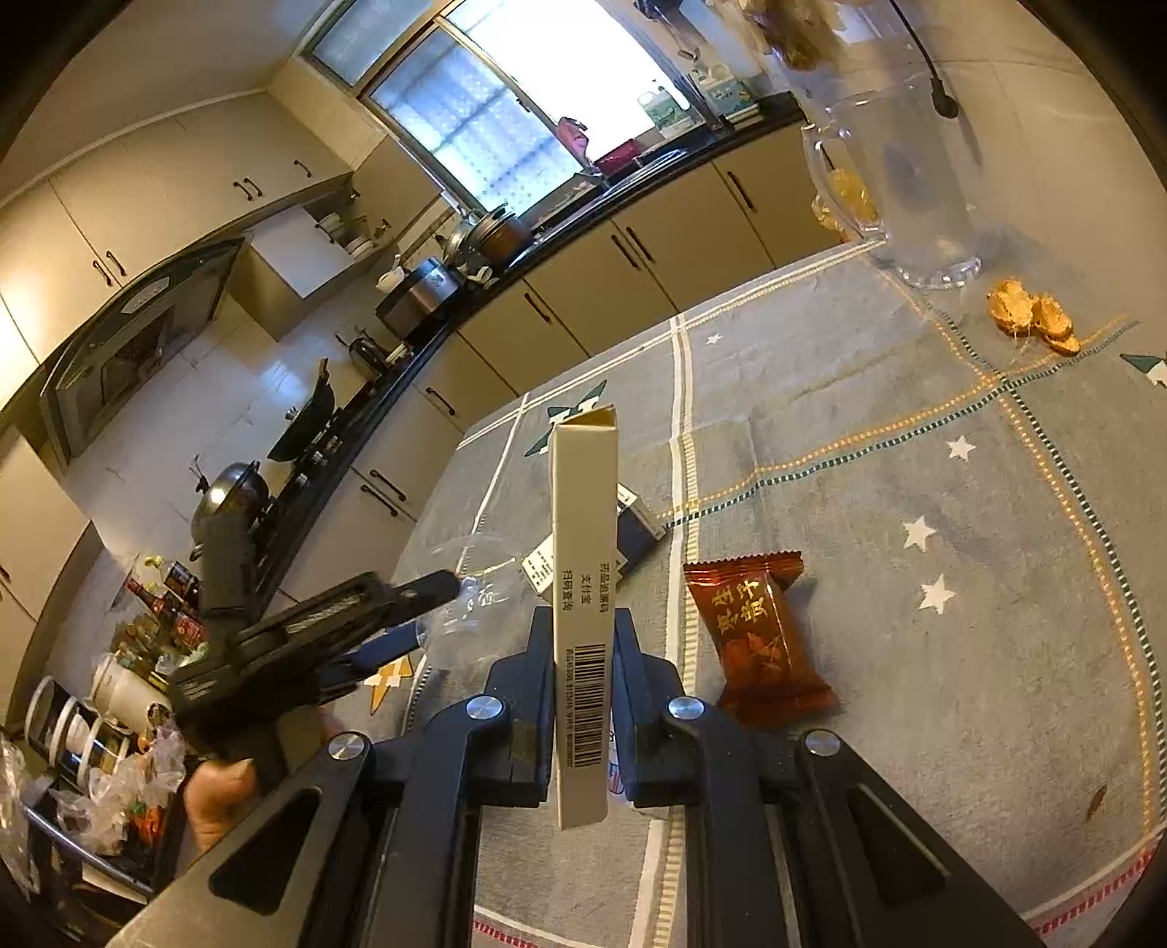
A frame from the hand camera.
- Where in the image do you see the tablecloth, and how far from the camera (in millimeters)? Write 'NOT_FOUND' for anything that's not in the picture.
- (x=912, y=452), 176 mm
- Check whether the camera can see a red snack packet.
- yes
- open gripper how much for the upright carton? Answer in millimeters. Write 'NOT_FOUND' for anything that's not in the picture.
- about 12 mm
